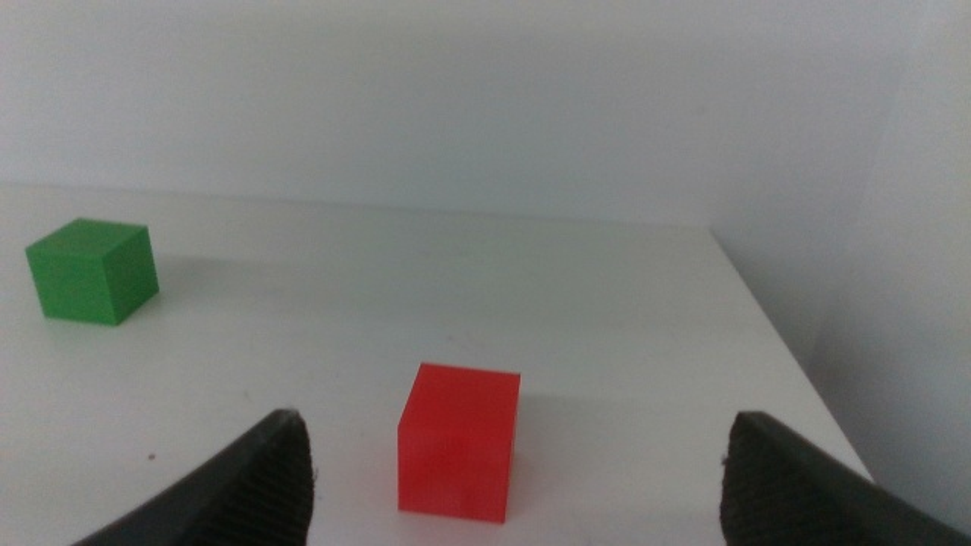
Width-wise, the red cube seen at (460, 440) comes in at 5.0 centimetres.
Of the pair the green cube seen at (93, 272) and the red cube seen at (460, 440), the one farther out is the green cube.
